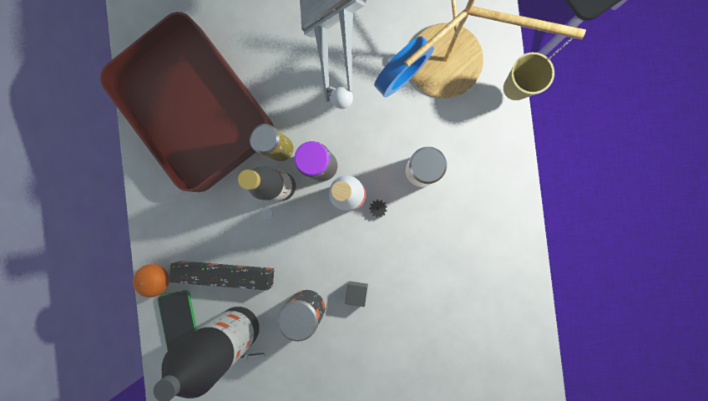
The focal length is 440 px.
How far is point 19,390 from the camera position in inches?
38.77

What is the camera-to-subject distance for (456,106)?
2.897ft

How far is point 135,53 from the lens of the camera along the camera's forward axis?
2.942ft

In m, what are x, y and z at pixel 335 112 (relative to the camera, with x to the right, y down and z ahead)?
(-0.038, -0.180, 0.898)

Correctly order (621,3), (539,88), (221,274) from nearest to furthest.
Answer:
(539,88), (221,274), (621,3)

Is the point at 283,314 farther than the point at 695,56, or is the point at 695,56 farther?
the point at 695,56

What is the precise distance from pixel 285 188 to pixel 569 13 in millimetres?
1506

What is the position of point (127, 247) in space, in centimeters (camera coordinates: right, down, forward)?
(-75.4, 15.7, 145.8)

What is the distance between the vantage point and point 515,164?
2.869 feet

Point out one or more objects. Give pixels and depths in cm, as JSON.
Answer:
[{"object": "can", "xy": [300, 315], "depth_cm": 78.5}, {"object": "bottle", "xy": [206, 354], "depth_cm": 66.2}, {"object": "bin", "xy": [184, 103], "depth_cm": 91.4}]

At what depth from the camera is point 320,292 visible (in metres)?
0.89

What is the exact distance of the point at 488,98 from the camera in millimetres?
880

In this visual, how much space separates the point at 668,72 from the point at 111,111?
6.687 feet

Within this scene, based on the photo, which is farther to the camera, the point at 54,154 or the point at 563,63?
the point at 563,63

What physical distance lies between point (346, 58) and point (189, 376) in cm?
50.9

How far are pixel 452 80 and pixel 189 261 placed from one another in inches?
25.55

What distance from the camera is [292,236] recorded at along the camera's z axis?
2.950 feet

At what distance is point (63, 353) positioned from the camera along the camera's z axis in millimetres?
1125
